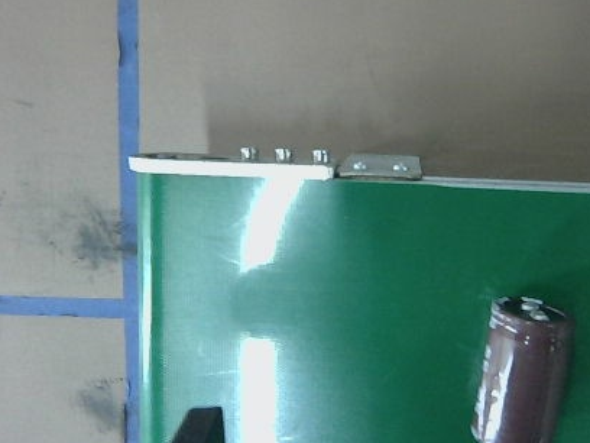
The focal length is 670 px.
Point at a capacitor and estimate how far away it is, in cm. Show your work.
Location: (529, 345)
Opposite edges: (483, 372), (564, 385)
Size in pixels = sqrt((564 - 483)**2 + (385 - 372)**2) = 82 px
Physical size ~ 3.1 cm
Depth = focal length * physical size / size in pixels = 670 * 3.1 / 82 = 25.3 cm
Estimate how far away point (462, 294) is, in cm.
26.3
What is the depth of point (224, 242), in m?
0.266
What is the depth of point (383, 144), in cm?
32.4
